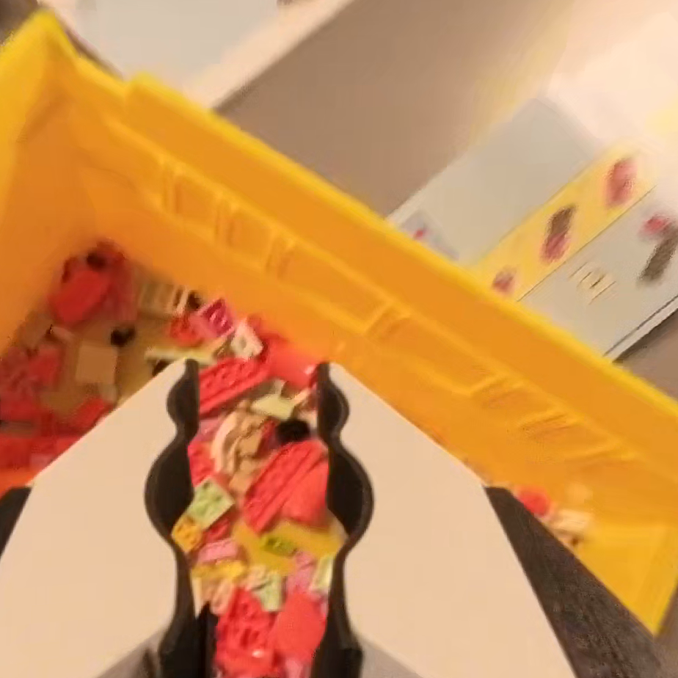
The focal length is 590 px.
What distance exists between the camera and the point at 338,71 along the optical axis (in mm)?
340

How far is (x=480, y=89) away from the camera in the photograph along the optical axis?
35.9 cm

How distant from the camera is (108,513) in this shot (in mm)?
82

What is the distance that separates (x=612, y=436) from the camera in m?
0.216

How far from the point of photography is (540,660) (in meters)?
0.067

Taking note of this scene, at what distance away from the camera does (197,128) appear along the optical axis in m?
0.191

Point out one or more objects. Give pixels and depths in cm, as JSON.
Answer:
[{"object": "open yellow bin", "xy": [401, 275], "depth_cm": 20.2}]
